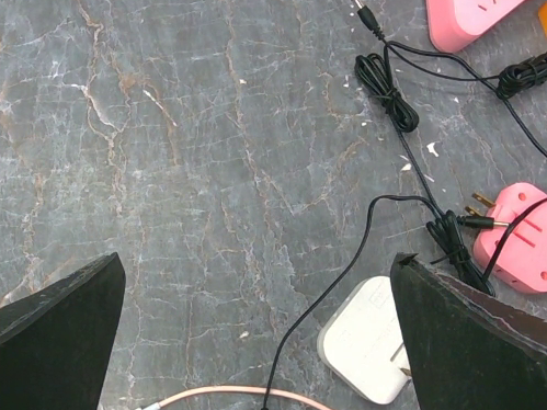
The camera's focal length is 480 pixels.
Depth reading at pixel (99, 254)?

281mm

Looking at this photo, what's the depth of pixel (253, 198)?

306mm

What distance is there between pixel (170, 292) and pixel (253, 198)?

78mm

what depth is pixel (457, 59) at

359mm

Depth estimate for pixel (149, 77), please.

317mm

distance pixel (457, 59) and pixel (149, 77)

226mm

